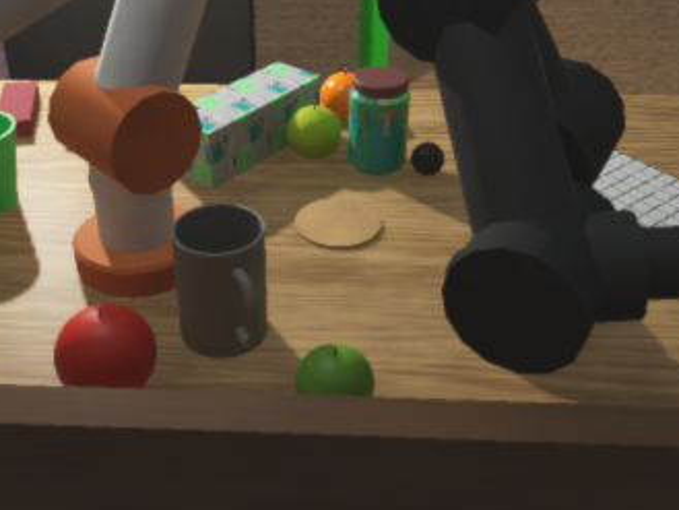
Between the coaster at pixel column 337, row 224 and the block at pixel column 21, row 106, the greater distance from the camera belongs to the block.
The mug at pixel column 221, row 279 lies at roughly 68.8 cm from the camera.
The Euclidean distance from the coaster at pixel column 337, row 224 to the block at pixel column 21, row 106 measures 47.2 cm.
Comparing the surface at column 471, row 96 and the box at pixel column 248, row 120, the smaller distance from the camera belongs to the surface at column 471, row 96.
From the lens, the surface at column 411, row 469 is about 33.0 cm away.
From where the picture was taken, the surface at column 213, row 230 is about 74.9 cm away.
